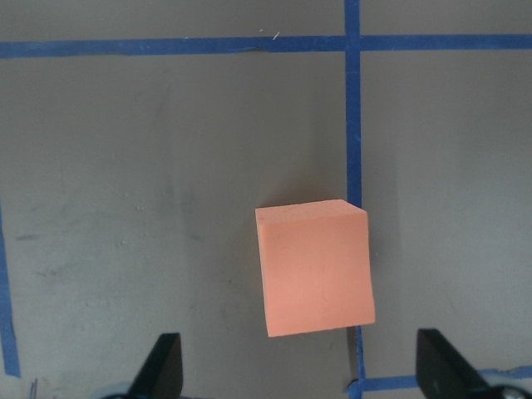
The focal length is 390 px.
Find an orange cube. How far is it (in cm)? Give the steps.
Pixel: (312, 243)
Opposite edges: (262, 272), (368, 261)
Size in the image = sqrt((368 - 262)^2 + (272 - 261)^2) = 107 px
True size ≈ 5.6 cm
Distance = focal length * true size / size in the image = 390 * 5.6 / 107 = 20.4 cm
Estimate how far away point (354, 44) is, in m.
0.247
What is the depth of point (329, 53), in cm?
24.7
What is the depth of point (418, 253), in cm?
26.7
